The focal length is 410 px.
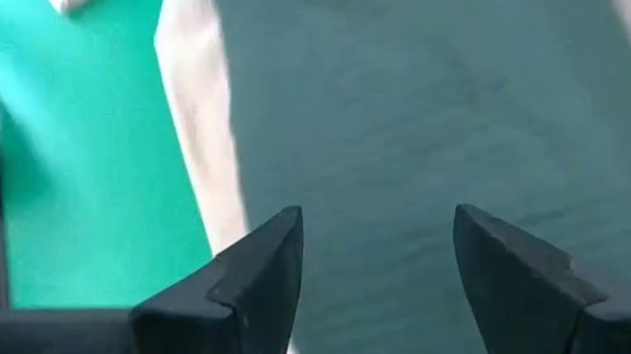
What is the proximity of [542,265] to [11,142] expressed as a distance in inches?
15.86

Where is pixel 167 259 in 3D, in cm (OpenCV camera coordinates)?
(-10.6, 5.9, 30.3)

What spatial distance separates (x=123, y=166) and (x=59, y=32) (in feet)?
0.48

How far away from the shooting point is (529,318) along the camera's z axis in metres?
0.07

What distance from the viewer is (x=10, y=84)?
361 millimetres

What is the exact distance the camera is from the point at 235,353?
0.06m

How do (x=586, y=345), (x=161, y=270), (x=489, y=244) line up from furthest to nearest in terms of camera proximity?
(x=161, y=270) → (x=489, y=244) → (x=586, y=345)

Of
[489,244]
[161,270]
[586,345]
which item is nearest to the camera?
[586,345]

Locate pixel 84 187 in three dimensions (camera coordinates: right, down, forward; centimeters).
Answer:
(-17.8, 0.8, 32.7)

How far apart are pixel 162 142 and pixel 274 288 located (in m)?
0.27

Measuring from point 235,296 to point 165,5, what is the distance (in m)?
0.33

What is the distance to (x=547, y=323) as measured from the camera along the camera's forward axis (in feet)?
0.22

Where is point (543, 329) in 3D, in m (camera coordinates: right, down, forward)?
(0.039, 0.026, 0.067)

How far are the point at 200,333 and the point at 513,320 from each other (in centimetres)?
6.0

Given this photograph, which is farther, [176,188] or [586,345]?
[176,188]

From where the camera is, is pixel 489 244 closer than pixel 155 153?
Yes

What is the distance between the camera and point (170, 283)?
299 mm

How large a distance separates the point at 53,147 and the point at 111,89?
6.5 cm

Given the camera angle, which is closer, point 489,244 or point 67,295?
point 489,244

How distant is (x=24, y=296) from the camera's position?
31.7 centimetres

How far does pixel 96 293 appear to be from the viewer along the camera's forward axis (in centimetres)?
30.7

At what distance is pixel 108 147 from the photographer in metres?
0.33

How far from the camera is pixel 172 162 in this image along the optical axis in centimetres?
31.7
